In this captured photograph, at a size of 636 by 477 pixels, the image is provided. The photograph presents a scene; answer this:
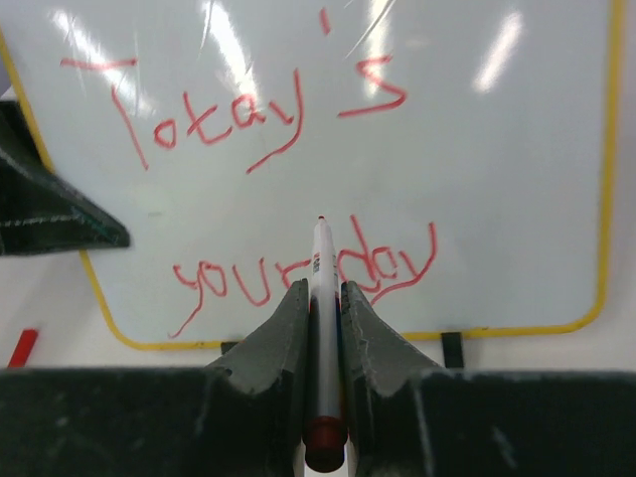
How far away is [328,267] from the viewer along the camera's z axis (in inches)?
6.26

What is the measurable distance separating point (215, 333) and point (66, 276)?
23.1 centimetres

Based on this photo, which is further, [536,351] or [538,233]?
[536,351]

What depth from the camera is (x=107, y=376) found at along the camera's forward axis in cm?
3.5

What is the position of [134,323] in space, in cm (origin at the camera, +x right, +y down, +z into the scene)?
(-14.6, 6.8, 35.0)

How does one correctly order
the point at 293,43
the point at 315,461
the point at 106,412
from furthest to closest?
the point at 293,43 > the point at 315,461 > the point at 106,412

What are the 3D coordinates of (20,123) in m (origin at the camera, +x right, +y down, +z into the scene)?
(-0.200, -0.078, 0.298)

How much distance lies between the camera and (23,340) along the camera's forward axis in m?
0.427

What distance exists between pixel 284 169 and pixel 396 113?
78 millimetres

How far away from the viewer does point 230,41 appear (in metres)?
0.253

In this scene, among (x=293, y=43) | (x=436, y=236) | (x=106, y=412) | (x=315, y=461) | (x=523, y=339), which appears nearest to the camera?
(x=106, y=412)

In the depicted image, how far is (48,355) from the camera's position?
40.6 cm

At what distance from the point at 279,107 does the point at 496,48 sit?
4.93 inches

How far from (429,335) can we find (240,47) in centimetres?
22.0

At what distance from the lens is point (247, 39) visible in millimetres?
250

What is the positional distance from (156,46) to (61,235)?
5.87 inches

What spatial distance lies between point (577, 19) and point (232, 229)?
233mm

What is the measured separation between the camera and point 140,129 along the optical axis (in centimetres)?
28.8

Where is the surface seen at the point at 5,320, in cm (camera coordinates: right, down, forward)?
(-32.4, 8.5, 45.7)

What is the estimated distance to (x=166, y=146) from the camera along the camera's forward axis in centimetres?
28.9

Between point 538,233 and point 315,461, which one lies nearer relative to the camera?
point 315,461

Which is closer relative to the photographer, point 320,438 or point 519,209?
point 320,438

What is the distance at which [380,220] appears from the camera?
0.276 meters
